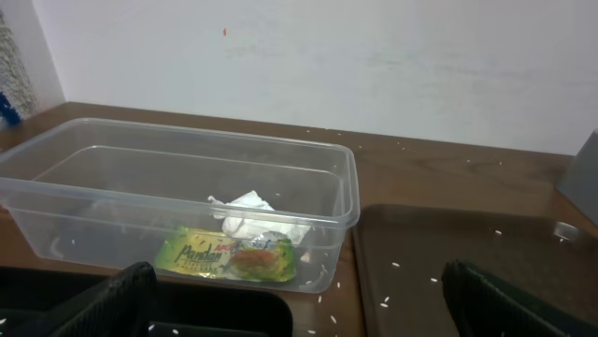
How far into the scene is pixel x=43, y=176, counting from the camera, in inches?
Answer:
12.0
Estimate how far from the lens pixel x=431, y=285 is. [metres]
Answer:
0.298
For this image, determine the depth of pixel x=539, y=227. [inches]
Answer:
15.4
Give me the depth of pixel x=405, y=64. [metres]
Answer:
0.544
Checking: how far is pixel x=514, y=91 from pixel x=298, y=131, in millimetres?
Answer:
403
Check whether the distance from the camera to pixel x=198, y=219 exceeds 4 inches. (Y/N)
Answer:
Y.
